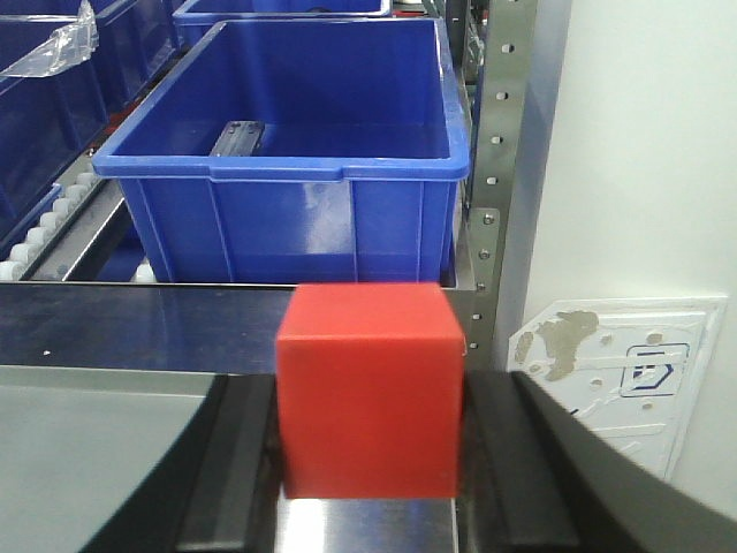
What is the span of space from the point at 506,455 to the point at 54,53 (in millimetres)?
841

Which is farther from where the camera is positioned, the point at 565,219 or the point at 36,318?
the point at 565,219

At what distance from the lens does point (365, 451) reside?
0.358 ft

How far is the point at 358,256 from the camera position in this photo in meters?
0.592

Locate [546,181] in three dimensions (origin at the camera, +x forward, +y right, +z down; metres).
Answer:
(0.775, 0.242, -0.104)

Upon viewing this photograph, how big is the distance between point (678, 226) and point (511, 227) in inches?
9.04

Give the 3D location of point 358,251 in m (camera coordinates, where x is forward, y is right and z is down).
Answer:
(0.589, -0.010, -0.006)

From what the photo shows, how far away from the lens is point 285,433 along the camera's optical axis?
0.337 ft

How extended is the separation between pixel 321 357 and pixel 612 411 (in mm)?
933

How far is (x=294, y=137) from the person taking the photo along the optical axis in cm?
93.7

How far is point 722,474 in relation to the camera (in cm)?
100.0

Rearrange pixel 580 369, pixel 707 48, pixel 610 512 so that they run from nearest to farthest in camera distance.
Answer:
pixel 610 512, pixel 707 48, pixel 580 369

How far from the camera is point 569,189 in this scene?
2.548 ft

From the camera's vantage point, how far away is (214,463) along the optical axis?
85 millimetres

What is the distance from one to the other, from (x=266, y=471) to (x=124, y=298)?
536 millimetres

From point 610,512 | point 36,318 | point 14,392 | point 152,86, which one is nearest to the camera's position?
point 610,512

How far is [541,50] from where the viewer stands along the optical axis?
0.763 metres

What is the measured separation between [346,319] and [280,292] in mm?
479

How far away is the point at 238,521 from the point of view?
7.4cm

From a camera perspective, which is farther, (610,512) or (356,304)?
(356,304)

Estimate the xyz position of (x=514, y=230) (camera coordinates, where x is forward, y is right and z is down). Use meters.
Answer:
(0.889, 0.228, -0.042)

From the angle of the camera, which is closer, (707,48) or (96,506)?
(96,506)

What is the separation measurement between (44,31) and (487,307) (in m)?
0.796
